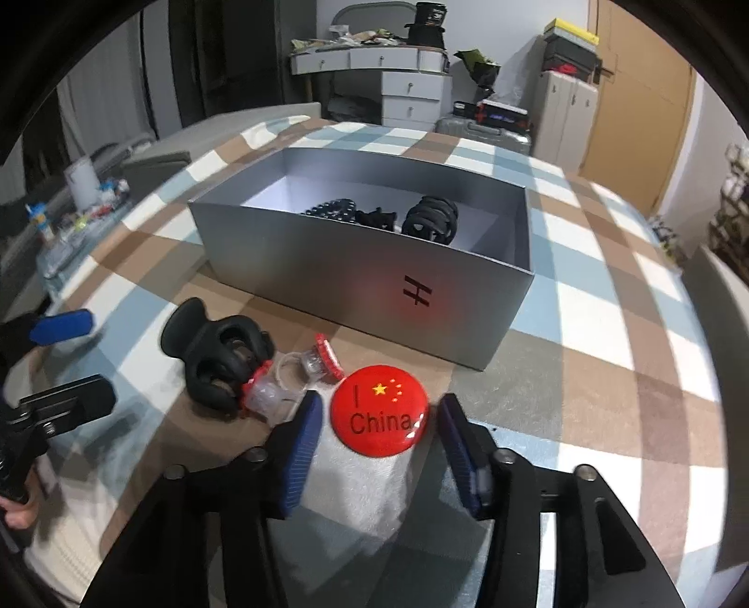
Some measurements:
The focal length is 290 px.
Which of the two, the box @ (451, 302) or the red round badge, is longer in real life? The box.
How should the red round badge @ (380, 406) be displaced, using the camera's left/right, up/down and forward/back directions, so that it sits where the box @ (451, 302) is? Right: 2.8 cm, up: 4.3 cm, back: 0.4 cm.
